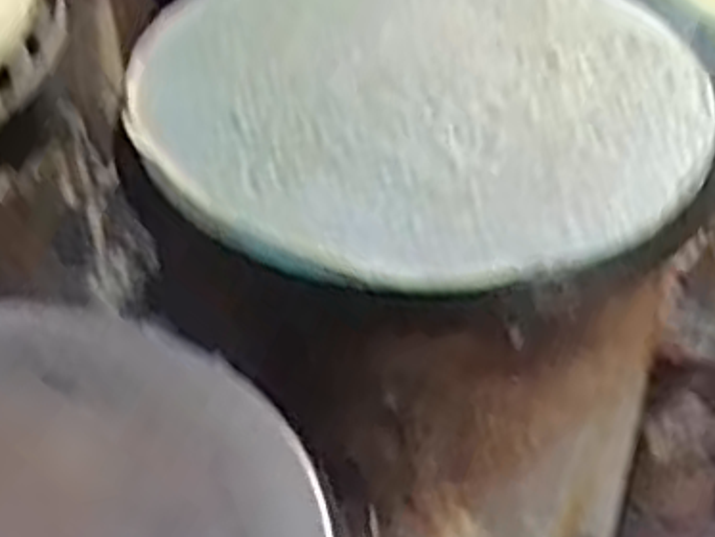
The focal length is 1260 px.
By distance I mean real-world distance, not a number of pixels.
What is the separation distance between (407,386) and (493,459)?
0.296 ft

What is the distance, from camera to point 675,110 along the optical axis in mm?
811

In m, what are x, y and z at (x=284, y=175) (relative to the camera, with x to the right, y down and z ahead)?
(-0.043, -0.055, 0.744)

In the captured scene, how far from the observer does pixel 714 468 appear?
121.2 cm

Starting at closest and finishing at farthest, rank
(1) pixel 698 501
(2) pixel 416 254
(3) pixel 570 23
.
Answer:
(2) pixel 416 254
(3) pixel 570 23
(1) pixel 698 501

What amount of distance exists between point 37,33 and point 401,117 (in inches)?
10.73

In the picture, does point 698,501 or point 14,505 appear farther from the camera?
point 698,501

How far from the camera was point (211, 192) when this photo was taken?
2.411 feet

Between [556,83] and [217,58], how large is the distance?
0.21 m

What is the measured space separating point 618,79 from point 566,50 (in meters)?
0.04

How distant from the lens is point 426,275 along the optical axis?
0.69 m

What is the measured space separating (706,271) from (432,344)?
574mm

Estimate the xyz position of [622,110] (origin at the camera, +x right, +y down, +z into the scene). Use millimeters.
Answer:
(167, -100, 793)

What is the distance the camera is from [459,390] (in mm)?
772

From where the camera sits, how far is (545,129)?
769 mm

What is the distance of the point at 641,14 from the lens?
34.06 inches

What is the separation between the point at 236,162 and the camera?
74.8 centimetres

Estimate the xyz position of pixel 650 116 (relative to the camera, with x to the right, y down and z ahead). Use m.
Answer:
(0.186, -0.096, 0.794)

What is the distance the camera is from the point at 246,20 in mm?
827

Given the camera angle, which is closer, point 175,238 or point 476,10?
point 175,238

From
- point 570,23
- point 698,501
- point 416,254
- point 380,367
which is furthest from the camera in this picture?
point 698,501

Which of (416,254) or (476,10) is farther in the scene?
(476,10)
